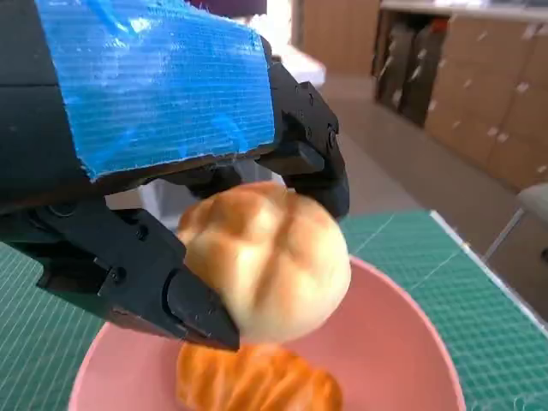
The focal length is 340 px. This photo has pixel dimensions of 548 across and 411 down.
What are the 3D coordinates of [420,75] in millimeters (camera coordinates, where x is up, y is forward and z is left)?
(1013, 2560, -1135)

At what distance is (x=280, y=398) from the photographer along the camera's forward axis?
19.5 centimetres

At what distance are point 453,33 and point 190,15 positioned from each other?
2.61 metres

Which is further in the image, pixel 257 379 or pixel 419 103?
pixel 419 103

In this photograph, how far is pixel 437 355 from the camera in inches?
6.67

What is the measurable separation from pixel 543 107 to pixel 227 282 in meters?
2.05

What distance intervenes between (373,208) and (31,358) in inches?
63.51

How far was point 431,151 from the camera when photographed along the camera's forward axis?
89.58 inches

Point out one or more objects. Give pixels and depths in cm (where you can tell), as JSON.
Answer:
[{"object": "blue tape", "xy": [157, 80], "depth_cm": 6.1}, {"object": "round bread", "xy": [265, 262]}]

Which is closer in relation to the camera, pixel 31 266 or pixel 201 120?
pixel 201 120

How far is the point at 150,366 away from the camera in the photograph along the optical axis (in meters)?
0.21

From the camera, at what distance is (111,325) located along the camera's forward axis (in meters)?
0.19

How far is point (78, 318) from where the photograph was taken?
31.6cm

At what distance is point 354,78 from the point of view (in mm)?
3449

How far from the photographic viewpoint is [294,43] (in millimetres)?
3549

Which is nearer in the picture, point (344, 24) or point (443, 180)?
point (443, 180)

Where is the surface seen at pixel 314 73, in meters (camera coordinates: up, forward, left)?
(0.390, 0.972, -0.121)

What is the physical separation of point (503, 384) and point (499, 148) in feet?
6.47
